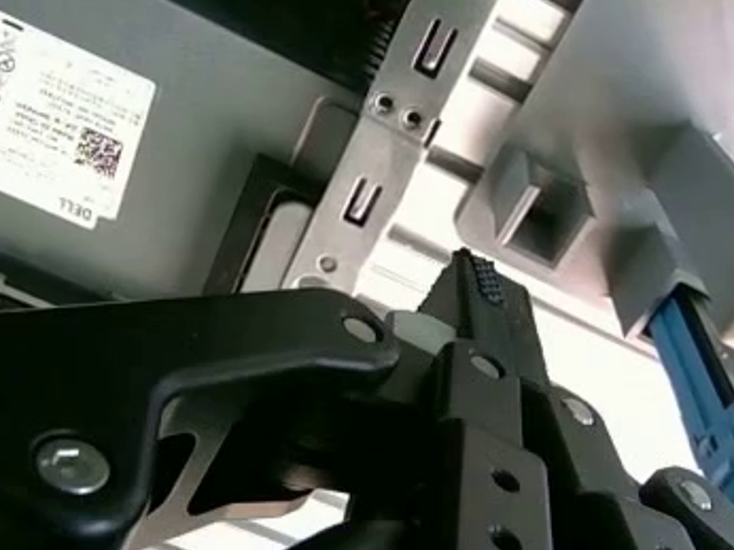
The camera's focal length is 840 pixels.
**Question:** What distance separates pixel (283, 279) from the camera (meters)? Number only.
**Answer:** 0.206

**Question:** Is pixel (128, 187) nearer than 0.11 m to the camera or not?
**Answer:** Nope.

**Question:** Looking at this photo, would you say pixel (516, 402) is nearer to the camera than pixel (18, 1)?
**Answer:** Yep.

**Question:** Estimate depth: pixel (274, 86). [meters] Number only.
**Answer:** 0.198

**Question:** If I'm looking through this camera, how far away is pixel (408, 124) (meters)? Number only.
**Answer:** 0.185

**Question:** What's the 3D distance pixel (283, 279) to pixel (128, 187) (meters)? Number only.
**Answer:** 0.045

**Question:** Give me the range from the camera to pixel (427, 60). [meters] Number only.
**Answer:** 0.179

